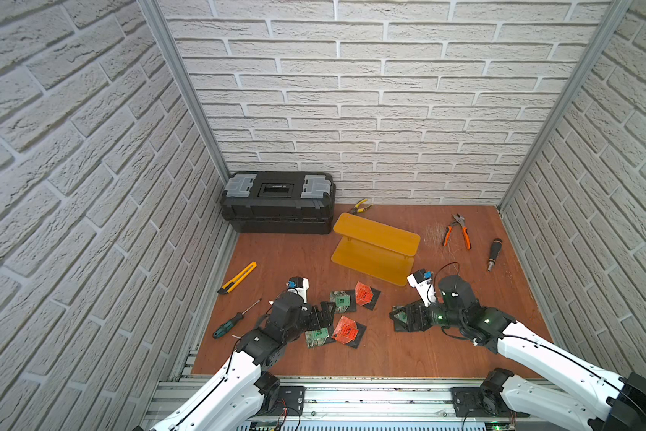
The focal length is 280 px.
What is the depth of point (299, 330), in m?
0.683
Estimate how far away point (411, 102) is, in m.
0.919
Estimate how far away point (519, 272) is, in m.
1.025
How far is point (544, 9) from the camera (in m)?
0.725
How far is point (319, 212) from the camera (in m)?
1.009
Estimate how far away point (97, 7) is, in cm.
57.4
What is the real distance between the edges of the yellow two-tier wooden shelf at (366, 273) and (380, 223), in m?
0.193
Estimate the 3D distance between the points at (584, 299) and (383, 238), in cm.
62.4
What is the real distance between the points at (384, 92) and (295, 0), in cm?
33.7
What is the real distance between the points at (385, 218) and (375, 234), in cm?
25.5
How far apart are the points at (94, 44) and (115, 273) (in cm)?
48.1
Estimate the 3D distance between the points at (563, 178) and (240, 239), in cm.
118.0
